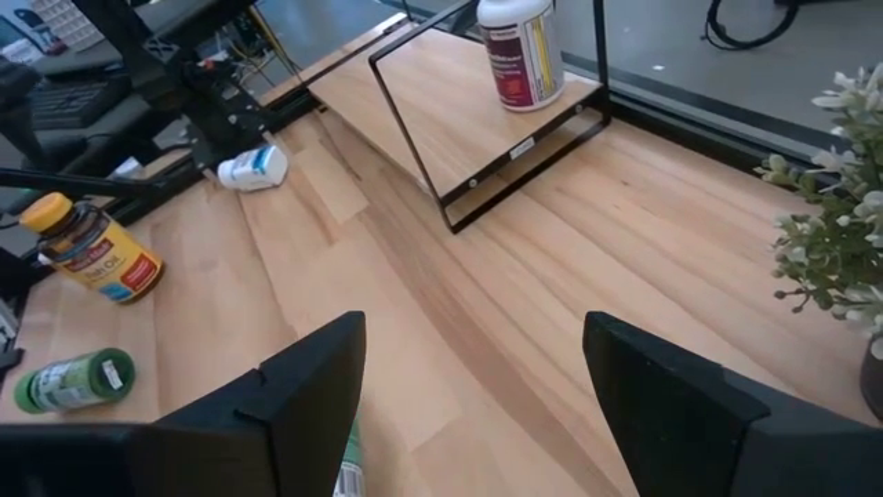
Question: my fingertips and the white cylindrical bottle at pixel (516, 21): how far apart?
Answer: 338 mm

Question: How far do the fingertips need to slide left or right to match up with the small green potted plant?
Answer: 139 mm to the right

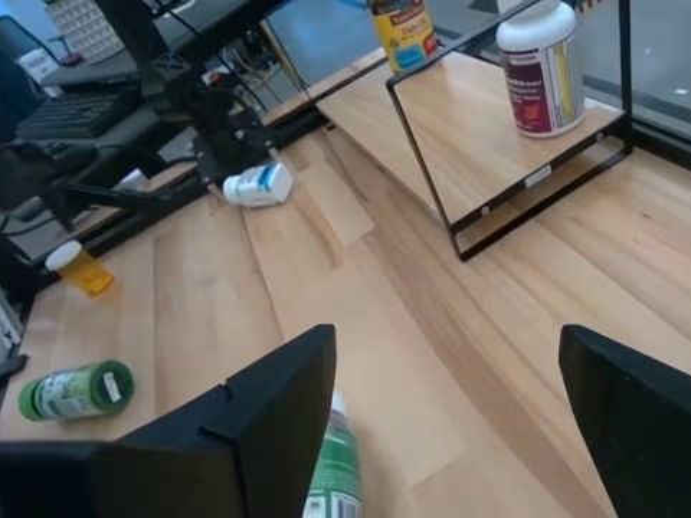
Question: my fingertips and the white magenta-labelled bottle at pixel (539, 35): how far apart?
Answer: 340 mm

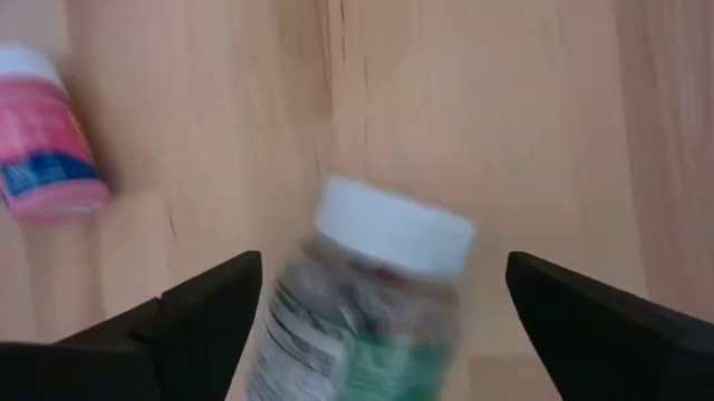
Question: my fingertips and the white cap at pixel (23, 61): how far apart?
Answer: 191 mm

